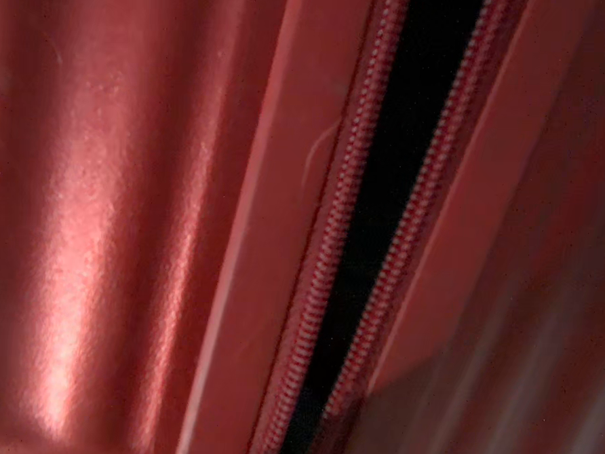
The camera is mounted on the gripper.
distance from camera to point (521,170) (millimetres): 84
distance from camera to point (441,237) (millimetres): 82
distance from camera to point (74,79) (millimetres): 70
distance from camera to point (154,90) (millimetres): 72
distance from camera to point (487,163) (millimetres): 81
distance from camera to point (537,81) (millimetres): 79
